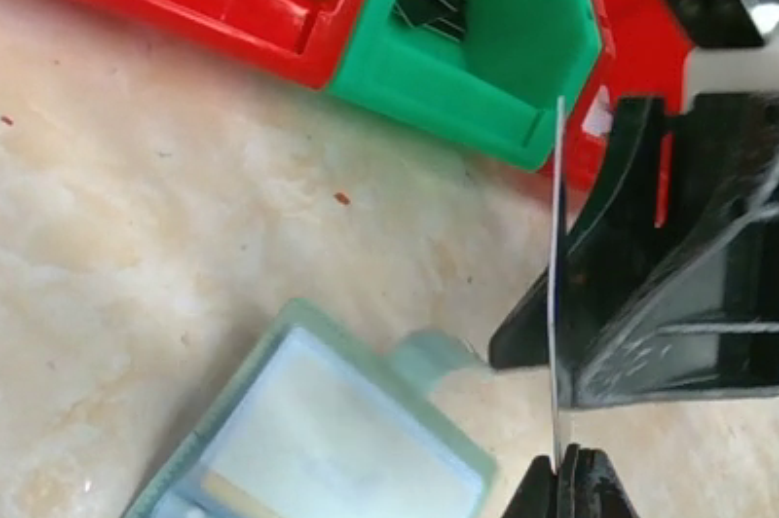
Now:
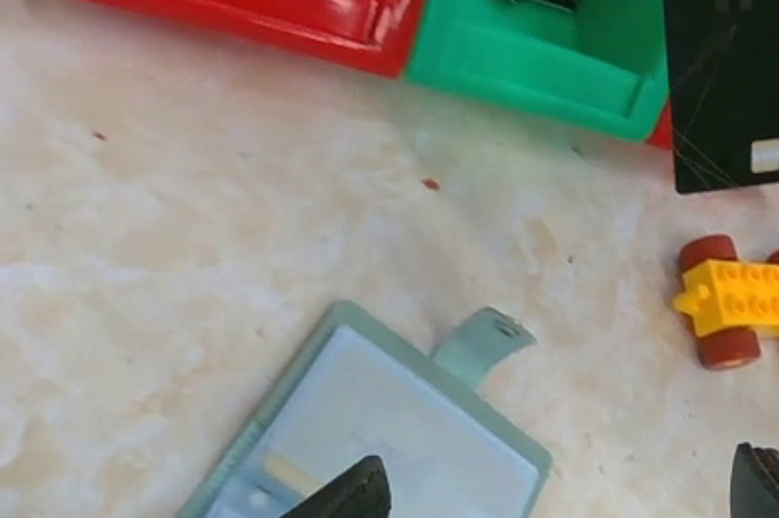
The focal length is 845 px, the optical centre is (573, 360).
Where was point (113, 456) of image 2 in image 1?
[37, 470]
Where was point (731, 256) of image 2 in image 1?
hidden
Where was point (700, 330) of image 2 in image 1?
hidden
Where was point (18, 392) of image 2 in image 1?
out of view
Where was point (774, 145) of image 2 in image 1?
moved
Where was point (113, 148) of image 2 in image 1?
[22, 135]
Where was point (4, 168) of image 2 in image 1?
out of view
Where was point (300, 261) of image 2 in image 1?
[221, 268]
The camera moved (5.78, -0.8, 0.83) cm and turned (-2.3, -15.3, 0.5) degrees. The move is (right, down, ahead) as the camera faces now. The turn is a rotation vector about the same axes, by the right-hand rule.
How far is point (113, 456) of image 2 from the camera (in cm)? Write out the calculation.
Same point in image 1: (37, 470)
Lens distortion: small
Without the rotation = (37, 470) rotated by (2.3, 15.3, -0.5) degrees = (315, 428)
Disparity in x = 315 - 113 = 202 px
Pixels from centre = 315 - 573 = -258 px
Depth = (focal length * move right - pixels from centre * move ahead) / disparity = (845 * 5.78 - (-258) * 0.83) / 202 = (4884.1 - (-214.14)) / 202 = 5098.24 / 202 = 25.2 cm
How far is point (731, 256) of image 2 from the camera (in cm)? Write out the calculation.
Same point in image 1: hidden, so can't triangulate
Depth by eye ~ 40.6 cm
